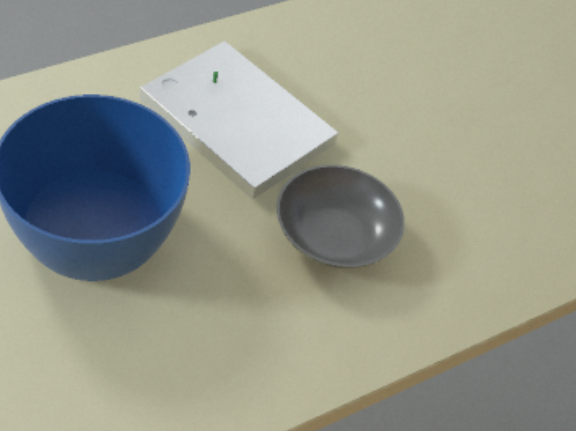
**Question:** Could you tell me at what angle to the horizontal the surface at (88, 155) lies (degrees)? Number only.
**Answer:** 70

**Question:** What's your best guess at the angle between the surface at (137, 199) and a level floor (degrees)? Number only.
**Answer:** 0

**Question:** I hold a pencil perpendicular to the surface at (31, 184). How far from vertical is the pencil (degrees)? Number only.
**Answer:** 68

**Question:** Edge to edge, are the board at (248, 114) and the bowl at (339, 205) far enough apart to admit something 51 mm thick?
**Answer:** Nope.

